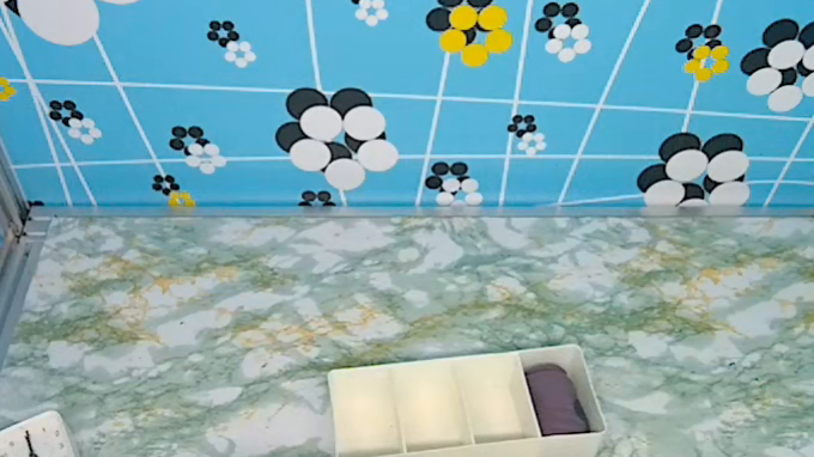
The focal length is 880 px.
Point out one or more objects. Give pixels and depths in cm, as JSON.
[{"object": "purple rolled sock", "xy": [556, 400], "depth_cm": 97.0}]
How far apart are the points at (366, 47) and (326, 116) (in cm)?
11.8
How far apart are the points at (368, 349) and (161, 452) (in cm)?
27.2
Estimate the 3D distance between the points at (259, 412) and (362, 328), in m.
0.17
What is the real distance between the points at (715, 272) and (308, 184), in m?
0.56
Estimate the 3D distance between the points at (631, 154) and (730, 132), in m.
0.13
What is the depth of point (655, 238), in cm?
120.3
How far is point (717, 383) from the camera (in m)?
1.05
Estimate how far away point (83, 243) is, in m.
1.20
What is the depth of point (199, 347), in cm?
108.7
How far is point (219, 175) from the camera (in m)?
1.22
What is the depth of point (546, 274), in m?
1.16
